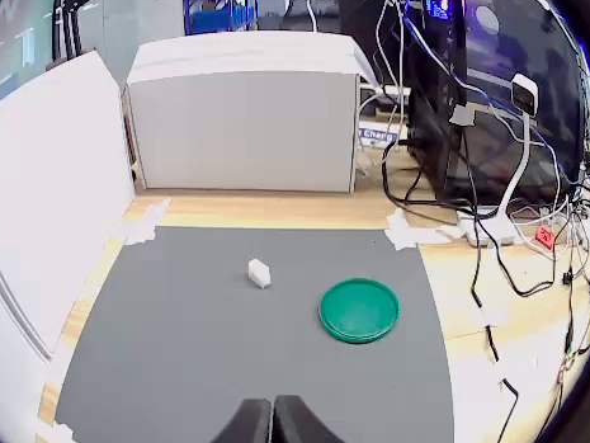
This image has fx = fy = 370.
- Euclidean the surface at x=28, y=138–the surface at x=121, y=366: 0.255 m.
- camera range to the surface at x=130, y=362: 0.297 m.
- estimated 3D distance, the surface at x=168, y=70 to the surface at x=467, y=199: 0.502 m.
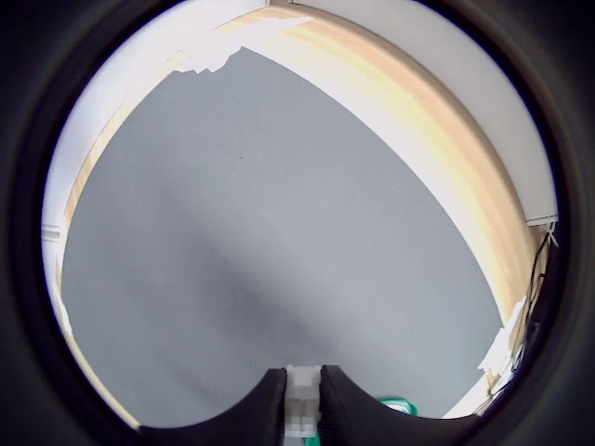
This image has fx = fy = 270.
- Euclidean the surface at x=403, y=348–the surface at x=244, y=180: 0.129 m.
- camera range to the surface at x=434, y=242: 0.130 m.
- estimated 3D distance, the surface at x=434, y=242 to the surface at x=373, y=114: 0.081 m.
